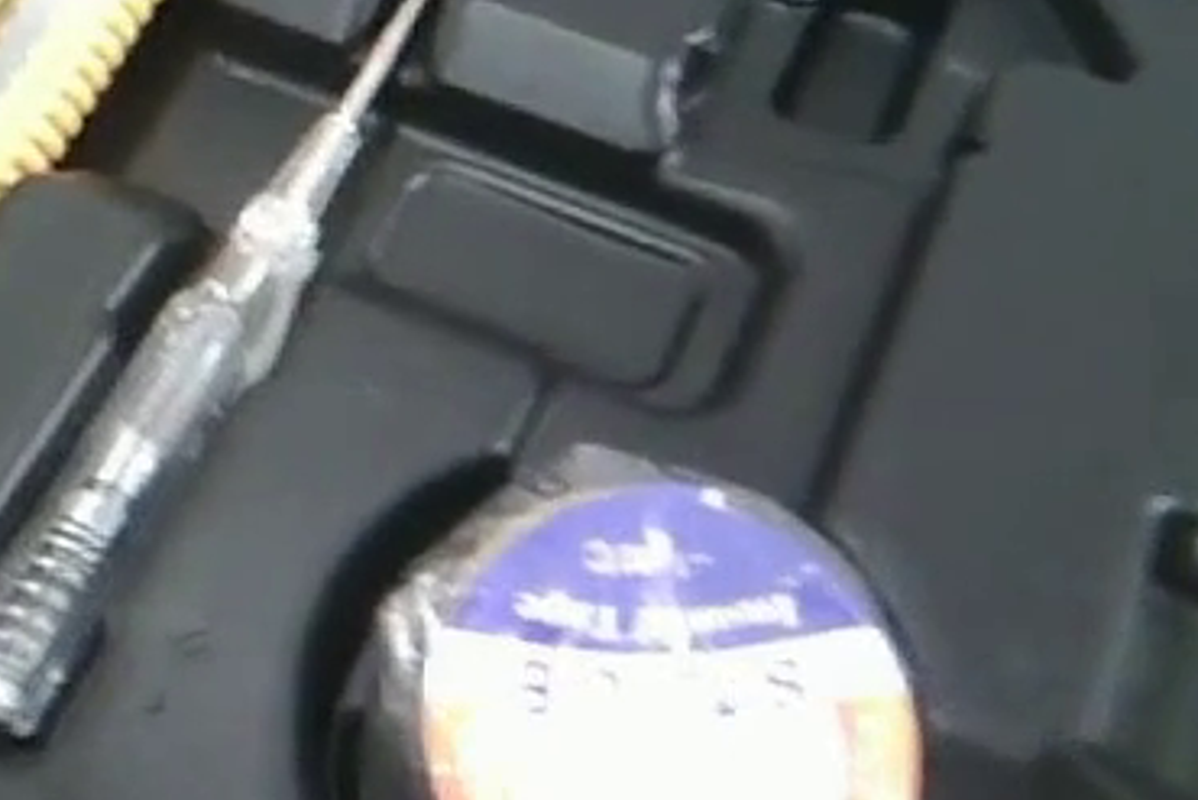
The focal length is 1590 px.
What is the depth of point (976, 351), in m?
0.19
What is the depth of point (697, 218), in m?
0.21
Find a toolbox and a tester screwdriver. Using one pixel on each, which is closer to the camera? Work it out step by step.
Toolbox: pixel (960, 192), depth ≈ 19.9 cm
Tester screwdriver: pixel (17, 646), depth ≈ 16.5 cm
Compare the depths: 16.5 < 19.9
Closer to the camera: tester screwdriver
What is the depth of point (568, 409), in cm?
18.6
